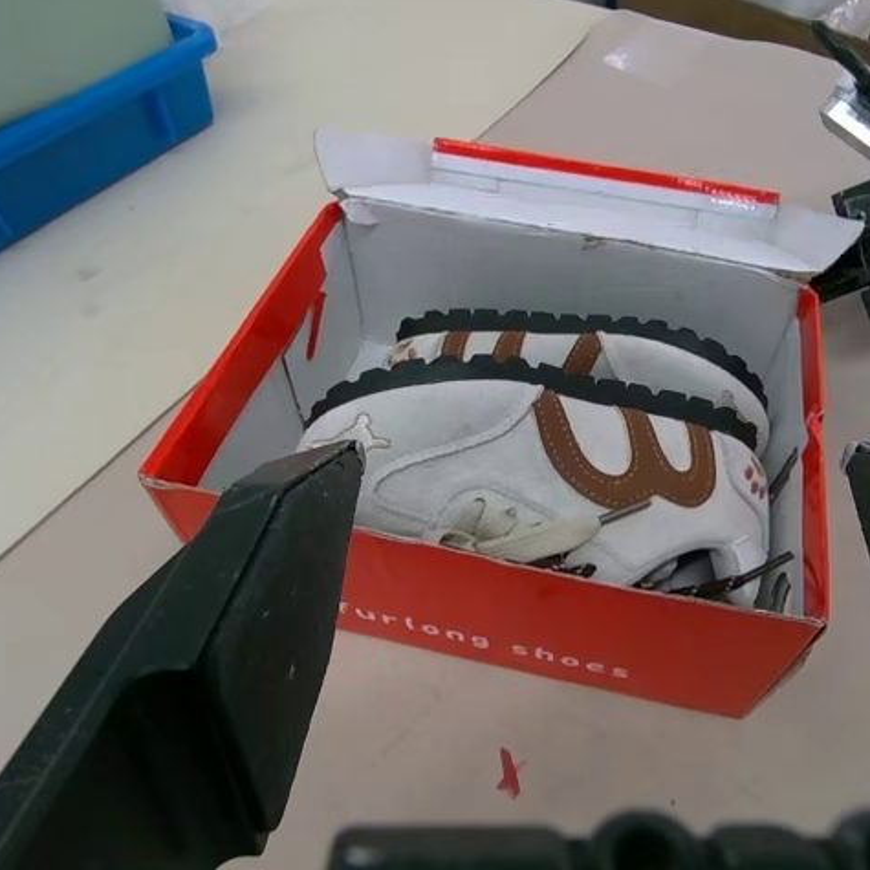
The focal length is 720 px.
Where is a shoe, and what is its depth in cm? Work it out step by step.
Pixel: (634, 352)
Edge pixels: (422, 317), (765, 402)
Size in pixels = sqrt((765 - 422)**2 + (402 - 317)**2) = 353 px
Real size ~ 13.6 cm
Distance from the camera = focal length * real size / size in pixels = 720 * 13.6 / 353 = 27.7 cm
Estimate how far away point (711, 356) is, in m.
0.27
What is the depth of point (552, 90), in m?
0.53
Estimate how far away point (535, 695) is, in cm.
24.5
